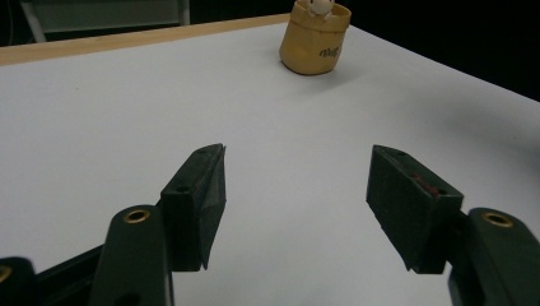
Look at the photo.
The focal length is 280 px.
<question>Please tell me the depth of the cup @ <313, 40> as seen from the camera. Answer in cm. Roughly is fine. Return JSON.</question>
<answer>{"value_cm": 34}</answer>
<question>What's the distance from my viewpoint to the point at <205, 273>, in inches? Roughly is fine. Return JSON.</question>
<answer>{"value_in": 6}</answer>
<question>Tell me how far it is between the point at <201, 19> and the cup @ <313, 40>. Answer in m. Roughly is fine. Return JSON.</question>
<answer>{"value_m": 1.51}</answer>
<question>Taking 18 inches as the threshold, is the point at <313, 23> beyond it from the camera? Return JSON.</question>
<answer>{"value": false}</answer>
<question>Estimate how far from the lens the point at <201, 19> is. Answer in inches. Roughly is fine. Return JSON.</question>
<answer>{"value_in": 64}</answer>
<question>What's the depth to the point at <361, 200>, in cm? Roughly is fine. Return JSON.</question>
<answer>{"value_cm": 22}</answer>
